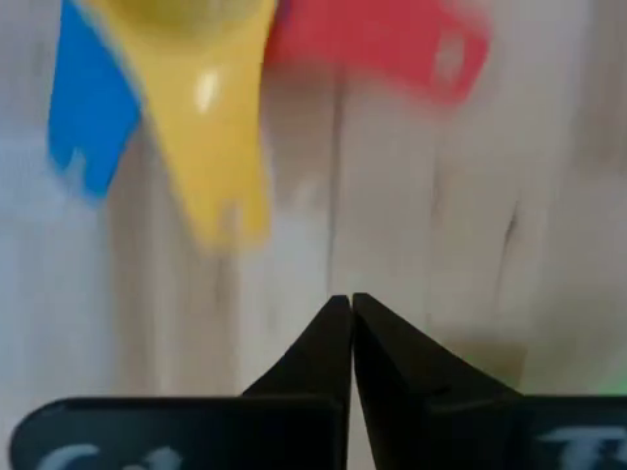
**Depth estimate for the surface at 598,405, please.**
3.5 centimeters

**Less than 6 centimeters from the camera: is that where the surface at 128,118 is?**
nope

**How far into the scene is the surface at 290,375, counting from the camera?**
6.4 centimeters

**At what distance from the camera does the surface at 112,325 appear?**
22.5 centimeters

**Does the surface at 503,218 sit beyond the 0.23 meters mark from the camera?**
nope

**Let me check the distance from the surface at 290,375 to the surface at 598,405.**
4.0 centimeters

